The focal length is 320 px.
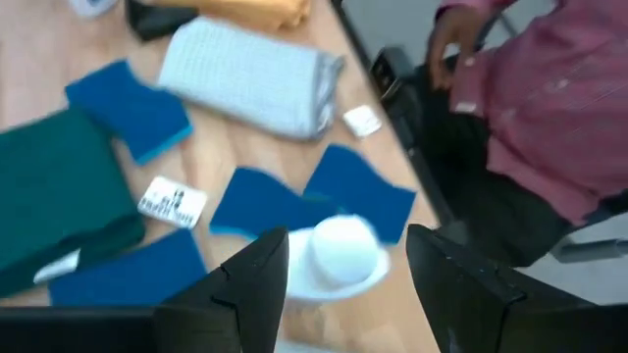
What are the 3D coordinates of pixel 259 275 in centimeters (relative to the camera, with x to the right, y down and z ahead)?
(-1.3, 2.1, 7.1)

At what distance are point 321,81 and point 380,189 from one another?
0.140m

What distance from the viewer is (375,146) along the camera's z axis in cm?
36.6

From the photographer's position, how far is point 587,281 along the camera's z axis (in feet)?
3.454

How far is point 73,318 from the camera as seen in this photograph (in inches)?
1.35

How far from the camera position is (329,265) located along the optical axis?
0.123 metres

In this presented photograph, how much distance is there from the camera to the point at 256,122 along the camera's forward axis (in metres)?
0.324

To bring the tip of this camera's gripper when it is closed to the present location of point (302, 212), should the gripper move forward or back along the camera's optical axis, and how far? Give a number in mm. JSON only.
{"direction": "forward", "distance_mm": 191}

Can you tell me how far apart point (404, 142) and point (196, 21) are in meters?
0.274

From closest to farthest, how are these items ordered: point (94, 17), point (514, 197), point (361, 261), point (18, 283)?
point (361, 261), point (18, 283), point (94, 17), point (514, 197)

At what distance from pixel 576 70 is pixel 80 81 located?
24.45 inches

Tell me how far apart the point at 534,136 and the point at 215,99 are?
50.2cm

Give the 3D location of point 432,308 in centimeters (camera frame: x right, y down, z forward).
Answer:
(3.2, 3.5, 8.7)

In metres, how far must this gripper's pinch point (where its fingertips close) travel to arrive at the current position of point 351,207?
0.205

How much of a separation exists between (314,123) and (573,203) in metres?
0.492

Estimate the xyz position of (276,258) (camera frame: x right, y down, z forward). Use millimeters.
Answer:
(-11, 21, 84)

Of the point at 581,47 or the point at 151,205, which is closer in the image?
the point at 151,205

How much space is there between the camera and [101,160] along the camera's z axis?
0.262 m

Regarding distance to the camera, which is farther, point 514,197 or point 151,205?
point 514,197

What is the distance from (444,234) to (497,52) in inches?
17.17

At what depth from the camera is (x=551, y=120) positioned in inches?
19.29

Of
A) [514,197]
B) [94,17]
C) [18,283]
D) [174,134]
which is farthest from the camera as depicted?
[514,197]

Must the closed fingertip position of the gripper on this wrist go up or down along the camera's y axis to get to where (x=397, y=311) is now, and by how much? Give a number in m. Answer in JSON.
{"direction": "down", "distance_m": 0.104}

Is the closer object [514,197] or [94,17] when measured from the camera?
[94,17]

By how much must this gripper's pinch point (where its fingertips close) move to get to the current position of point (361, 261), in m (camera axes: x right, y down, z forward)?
(0.008, 0.013, 0.015)

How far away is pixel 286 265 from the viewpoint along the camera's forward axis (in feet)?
0.316

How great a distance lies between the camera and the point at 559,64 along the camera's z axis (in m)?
0.469
